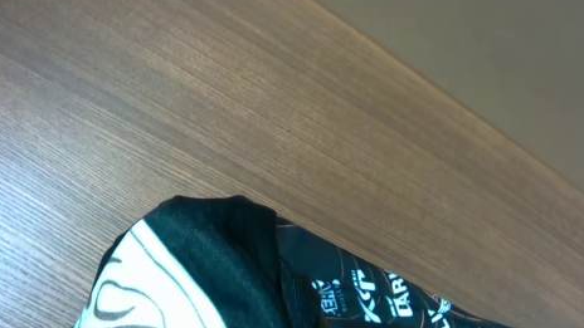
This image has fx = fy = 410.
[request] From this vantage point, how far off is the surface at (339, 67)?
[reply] About 43.7 cm
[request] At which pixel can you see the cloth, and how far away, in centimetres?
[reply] (419, 323), 33.2 cm
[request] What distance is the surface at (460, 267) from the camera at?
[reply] About 37.6 cm
